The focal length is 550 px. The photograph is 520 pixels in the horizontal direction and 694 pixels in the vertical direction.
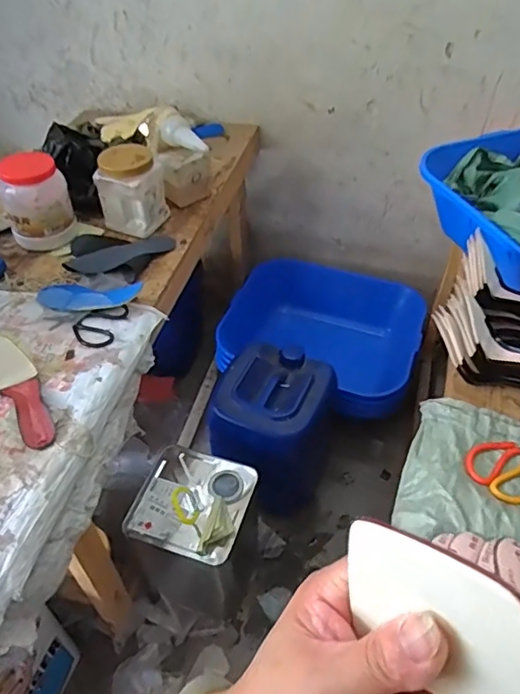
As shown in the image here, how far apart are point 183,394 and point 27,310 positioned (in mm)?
871

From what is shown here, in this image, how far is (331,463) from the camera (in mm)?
1754

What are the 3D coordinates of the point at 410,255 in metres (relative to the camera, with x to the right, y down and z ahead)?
(0.529, -0.324, 1.935)

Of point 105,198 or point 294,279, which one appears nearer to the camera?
point 105,198

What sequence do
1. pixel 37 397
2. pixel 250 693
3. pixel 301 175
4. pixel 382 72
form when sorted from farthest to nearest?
pixel 301 175
pixel 382 72
pixel 37 397
pixel 250 693

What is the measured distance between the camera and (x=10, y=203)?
1.223 m

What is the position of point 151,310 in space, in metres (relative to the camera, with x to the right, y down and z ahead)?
(-0.227, -0.077, 1.147)

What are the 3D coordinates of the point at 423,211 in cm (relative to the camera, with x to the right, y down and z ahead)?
(53.9, -44.7, 181.4)

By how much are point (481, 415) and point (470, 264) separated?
26.1 cm

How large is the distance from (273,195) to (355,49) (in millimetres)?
538

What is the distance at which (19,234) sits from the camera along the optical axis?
4.202ft

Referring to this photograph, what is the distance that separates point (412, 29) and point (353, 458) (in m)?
1.238

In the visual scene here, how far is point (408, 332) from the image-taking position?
1846 millimetres

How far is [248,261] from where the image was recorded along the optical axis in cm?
209.0

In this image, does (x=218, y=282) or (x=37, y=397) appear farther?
(x=218, y=282)

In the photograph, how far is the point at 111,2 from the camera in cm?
167.2

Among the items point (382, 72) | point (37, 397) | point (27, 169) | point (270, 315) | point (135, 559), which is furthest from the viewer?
point (270, 315)

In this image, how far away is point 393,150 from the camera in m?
1.715

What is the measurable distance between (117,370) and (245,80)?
3.802ft

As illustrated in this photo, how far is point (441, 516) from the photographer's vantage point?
801 millimetres

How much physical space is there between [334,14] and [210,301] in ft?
3.122

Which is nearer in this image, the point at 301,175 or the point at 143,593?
the point at 143,593

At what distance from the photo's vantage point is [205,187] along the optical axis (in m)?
1.443
